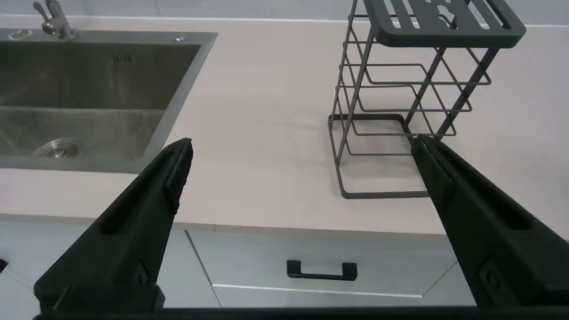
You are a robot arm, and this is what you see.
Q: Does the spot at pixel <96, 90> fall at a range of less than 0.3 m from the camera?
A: No.
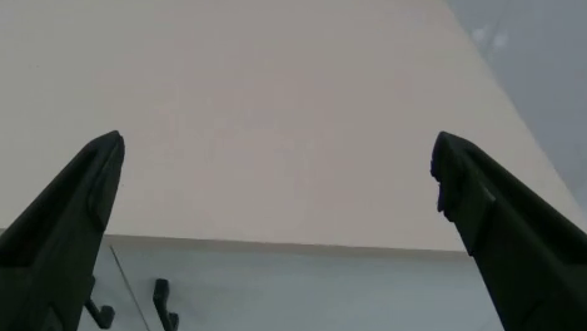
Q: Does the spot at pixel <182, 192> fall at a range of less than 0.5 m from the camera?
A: Yes.
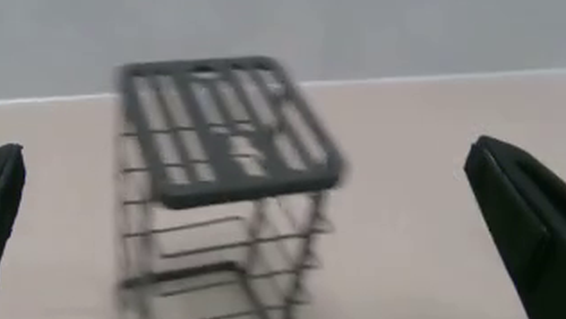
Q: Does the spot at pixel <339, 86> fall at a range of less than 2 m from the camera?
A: Yes.
